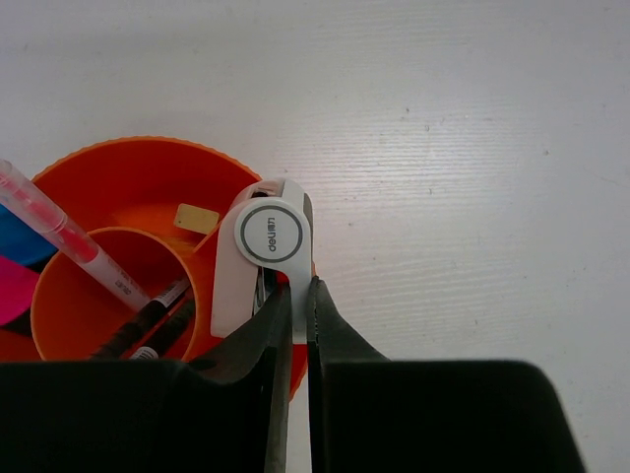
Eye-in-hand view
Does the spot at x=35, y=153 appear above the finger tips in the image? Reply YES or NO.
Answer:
YES
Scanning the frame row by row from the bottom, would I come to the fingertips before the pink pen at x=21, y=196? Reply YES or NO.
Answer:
YES
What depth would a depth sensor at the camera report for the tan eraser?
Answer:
202 mm
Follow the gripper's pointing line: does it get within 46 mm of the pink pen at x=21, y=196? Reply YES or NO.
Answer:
NO
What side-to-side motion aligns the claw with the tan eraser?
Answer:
58 mm to the left
